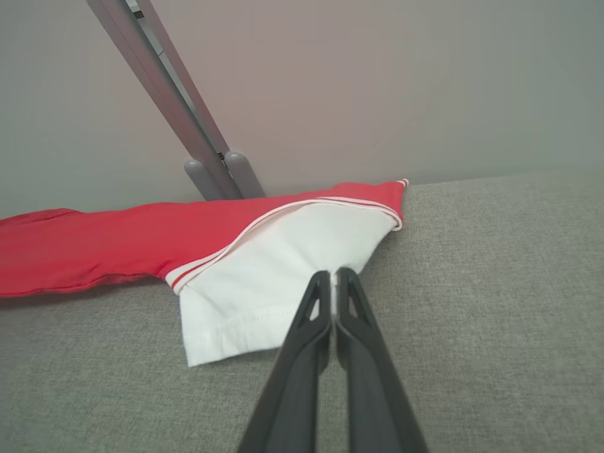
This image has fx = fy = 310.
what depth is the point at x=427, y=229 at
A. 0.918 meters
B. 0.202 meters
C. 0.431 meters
B. 0.202 meters
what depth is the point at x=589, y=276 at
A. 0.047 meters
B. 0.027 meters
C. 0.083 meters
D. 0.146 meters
D. 0.146 meters
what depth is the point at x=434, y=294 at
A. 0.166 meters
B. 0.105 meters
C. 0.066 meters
A. 0.166 meters
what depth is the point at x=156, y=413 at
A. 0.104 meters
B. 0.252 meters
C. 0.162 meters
C. 0.162 meters
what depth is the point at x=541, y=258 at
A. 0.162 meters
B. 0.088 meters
A. 0.162 meters
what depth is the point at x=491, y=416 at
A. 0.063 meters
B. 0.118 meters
B. 0.118 meters
